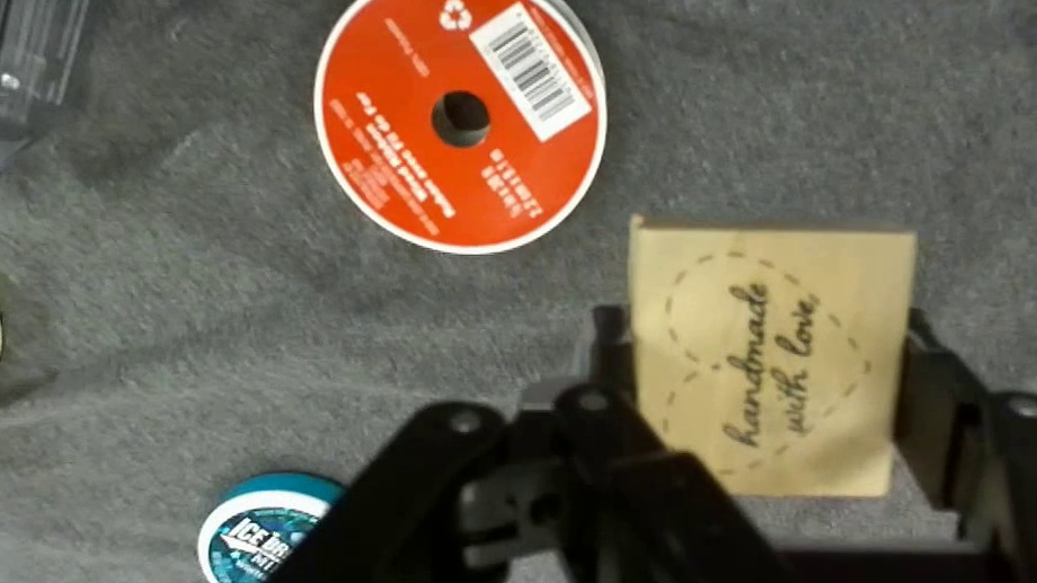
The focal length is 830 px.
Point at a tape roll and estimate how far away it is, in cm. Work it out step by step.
Position in the image: (460, 95)
Edges: (315, 106), (604, 106)
Apparent span = 604 - 315 = 289 px
Actual span ≈ 10.0 cm
Depth = focal length · actual span / apparent span = 830 · 10.0 / 289 = 28.7 cm
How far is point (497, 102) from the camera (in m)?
0.286
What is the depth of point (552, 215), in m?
0.303
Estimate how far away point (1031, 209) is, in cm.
33.5
